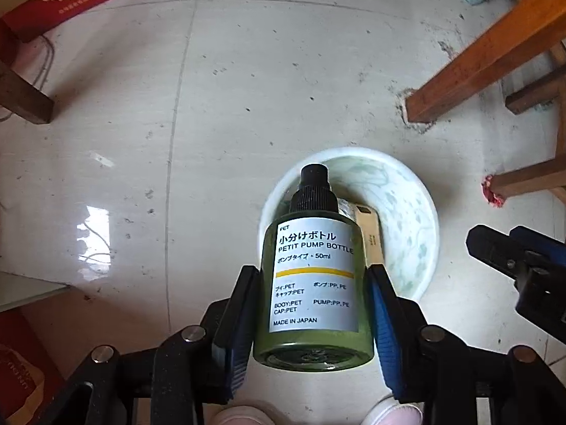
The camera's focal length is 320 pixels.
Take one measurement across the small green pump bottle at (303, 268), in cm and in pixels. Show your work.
Actual span ≈ 3.5 cm
Endpoints: (262, 268), (364, 268)
Apparent span = 364 - 262 = 102 px
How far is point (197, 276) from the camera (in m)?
0.422
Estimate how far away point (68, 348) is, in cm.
35.8
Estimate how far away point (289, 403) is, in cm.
41.8
